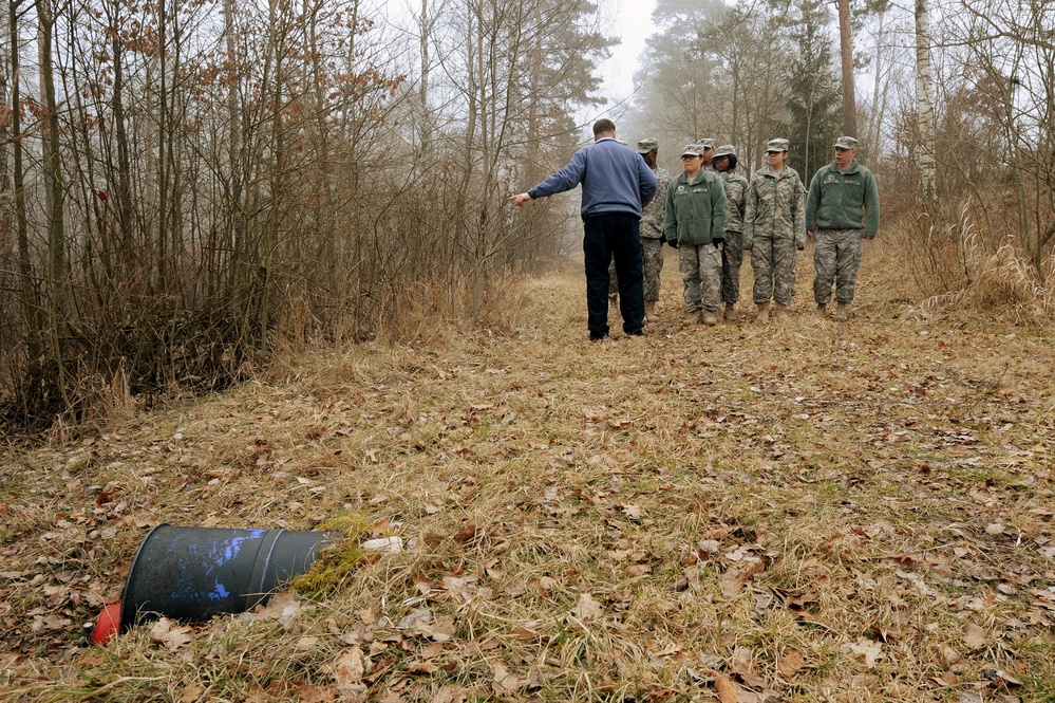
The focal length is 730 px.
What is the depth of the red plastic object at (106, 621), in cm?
320.9
